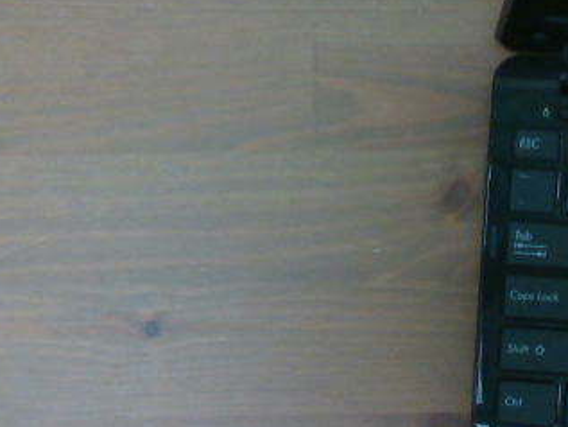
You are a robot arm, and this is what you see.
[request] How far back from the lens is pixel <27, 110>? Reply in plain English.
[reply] It's 29.7 centimeters away.
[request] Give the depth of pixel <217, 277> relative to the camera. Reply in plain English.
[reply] The depth is 29.1 centimeters.
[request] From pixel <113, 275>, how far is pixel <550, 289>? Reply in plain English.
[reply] Around 11.4 centimeters.
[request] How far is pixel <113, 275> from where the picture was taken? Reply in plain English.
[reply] The camera is 29.3 centimeters from pixel <113, 275>.
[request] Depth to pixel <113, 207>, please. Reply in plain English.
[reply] Around 29.4 centimeters.
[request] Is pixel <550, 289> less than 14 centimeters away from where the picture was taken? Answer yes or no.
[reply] no
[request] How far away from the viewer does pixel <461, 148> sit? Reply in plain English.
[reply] That's 29.0 centimeters.
